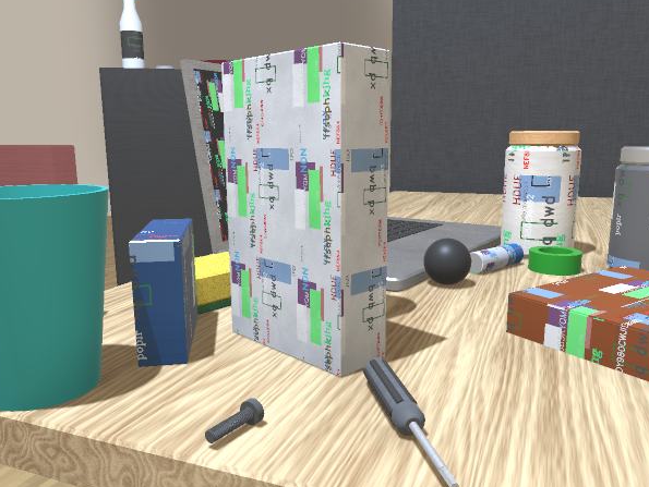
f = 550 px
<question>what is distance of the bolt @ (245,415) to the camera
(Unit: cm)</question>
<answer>24.4</answer>
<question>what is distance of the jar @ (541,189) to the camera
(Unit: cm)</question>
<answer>56.3</answer>
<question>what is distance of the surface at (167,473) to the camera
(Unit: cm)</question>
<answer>23.1</answer>
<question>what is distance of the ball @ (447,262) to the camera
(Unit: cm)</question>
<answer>46.3</answer>
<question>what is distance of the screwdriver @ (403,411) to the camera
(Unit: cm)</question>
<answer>23.6</answer>
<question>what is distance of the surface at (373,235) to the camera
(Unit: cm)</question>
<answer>30.1</answer>
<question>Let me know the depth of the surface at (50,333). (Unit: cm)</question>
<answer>26.0</answer>
